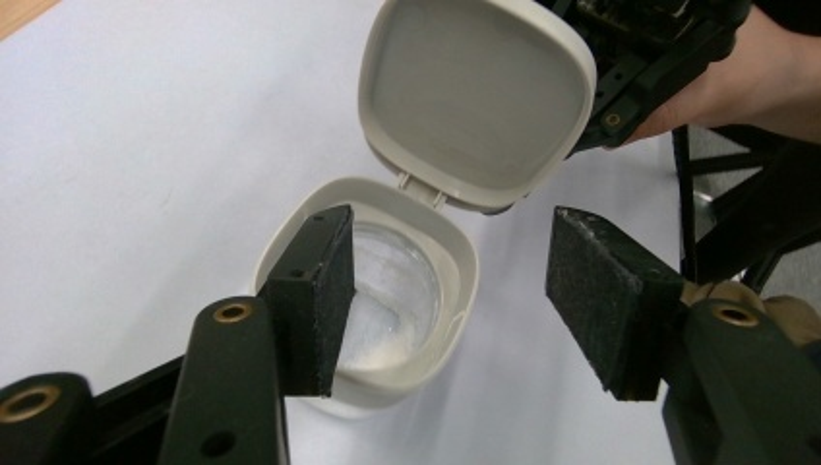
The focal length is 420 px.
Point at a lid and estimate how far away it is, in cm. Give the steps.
Location: (477, 80)
Endpoints: (361, 104), (591, 104)
Apparent size = 591 - 361 = 230 px
True size ≈ 8.3 cm
Distance = focal length × true size / apparent size = 420 × 8.3 / 230 = 15.2 cm
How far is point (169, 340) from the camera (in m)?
0.214
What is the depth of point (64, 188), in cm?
23.9
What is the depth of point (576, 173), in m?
0.339
